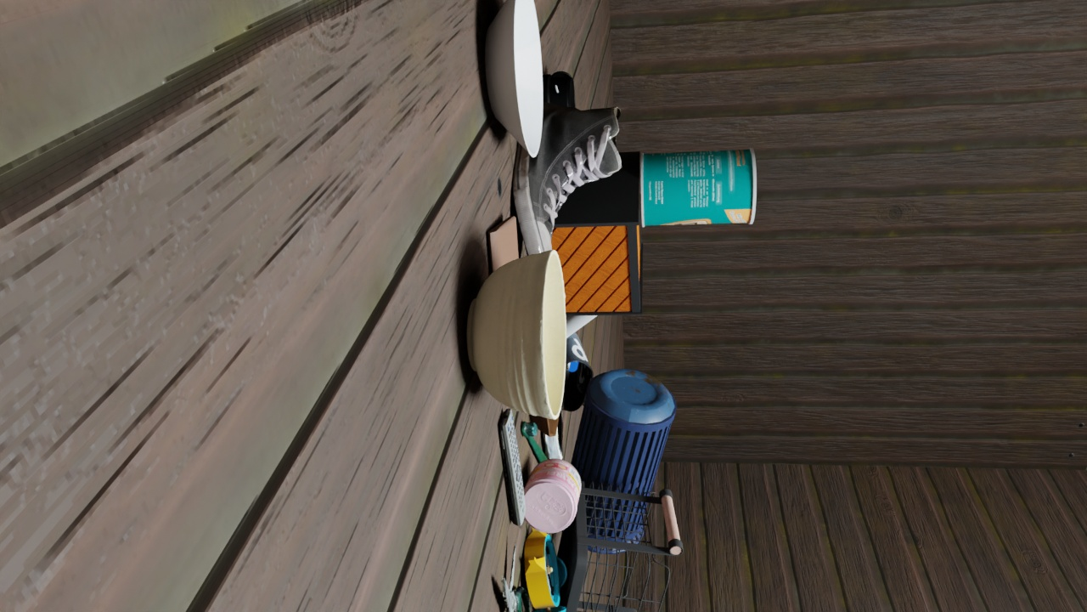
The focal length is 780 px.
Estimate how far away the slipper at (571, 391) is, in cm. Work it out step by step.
Edges: (581, 340), (547, 458)
Real size across the view ≈ 18.4 cm
Size in the image = √((581 − 547)² + (458 − 340)²) = 123 px
Distance = focal length × real size ÷ size in the image = 780 × 18.4 ÷ 123 = 116.7 cm
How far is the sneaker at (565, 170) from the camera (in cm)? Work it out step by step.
Edges: (549, 105), (549, 250)
Real size across the view ≈ 17.4 cm
Size in the image = 250 − 105 = 145 px
Distance = focal length × real size ÷ size in the image = 780 × 17.4 ÷ 145 = 93.6 cm
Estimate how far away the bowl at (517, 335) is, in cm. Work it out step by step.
Edges: (533, 254), (533, 416)
Real size across the view ≈ 14.5 cm
Size in the image = 416 − 254 = 162 px
Distance = focal length × real size ÷ size in the image = 780 × 14.5 ÷ 162 = 69.8 cm
